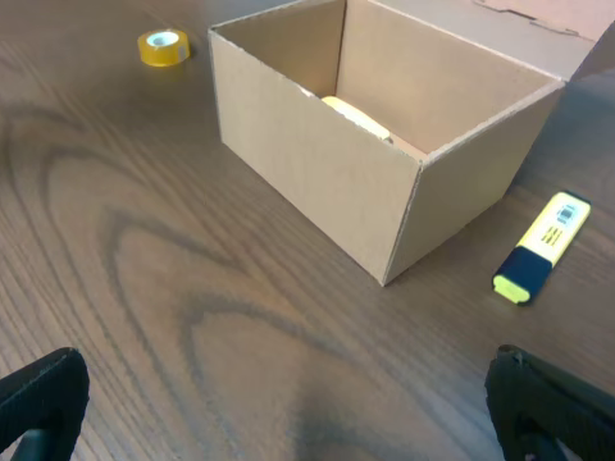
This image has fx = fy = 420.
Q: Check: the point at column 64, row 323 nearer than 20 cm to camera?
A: No.
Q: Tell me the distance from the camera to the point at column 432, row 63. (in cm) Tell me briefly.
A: About 31.9 cm from the camera.
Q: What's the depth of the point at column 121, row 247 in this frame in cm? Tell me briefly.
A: About 27.7 cm from the camera.
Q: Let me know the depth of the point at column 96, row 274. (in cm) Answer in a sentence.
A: That's 26.1 cm.
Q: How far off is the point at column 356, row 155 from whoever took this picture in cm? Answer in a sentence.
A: The camera is 23.3 cm from the point at column 356, row 155.
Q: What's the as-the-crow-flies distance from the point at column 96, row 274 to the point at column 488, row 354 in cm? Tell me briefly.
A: Around 24.4 cm.
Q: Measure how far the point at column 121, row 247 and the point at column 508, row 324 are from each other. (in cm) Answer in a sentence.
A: They're about 25.3 cm apart.
